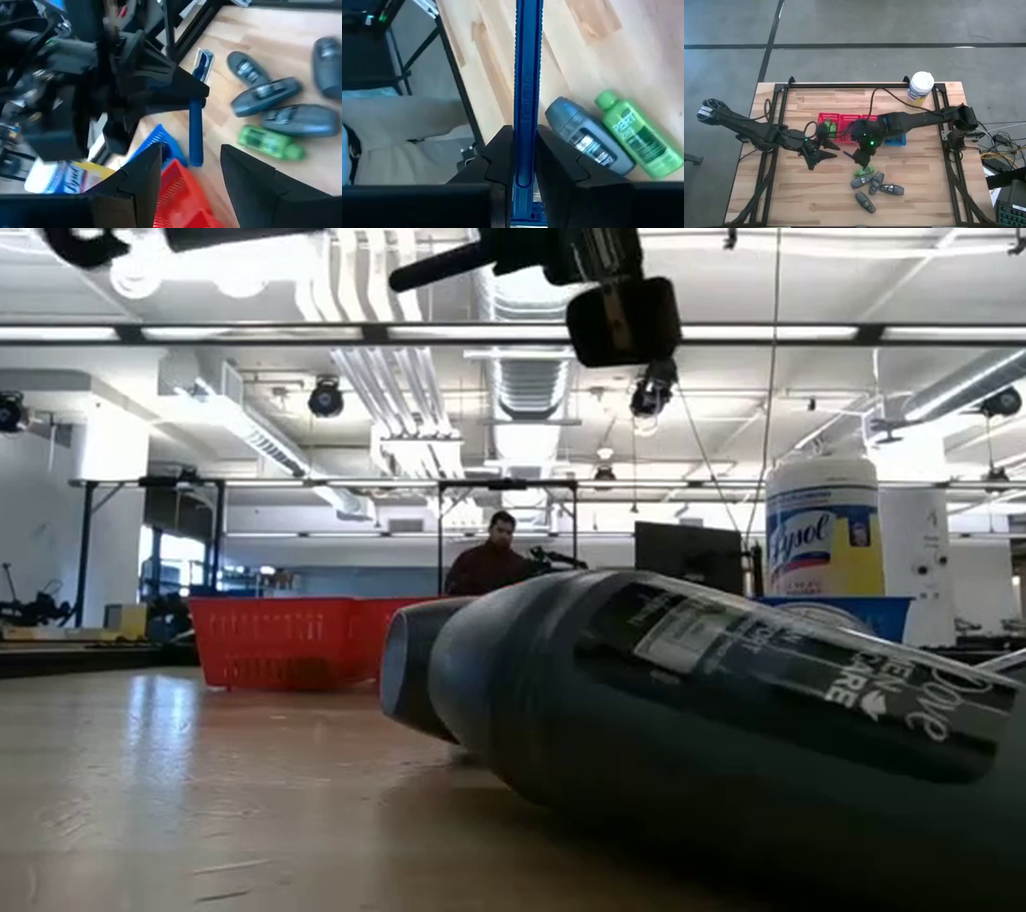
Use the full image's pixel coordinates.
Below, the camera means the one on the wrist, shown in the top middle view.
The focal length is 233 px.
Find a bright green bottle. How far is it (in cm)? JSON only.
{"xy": [638, 139], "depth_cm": 22.6}
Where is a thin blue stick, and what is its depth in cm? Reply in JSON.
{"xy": [528, 56], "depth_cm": 8.1}
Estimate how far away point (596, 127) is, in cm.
24.6
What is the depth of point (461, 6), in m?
0.409
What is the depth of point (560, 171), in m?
0.068
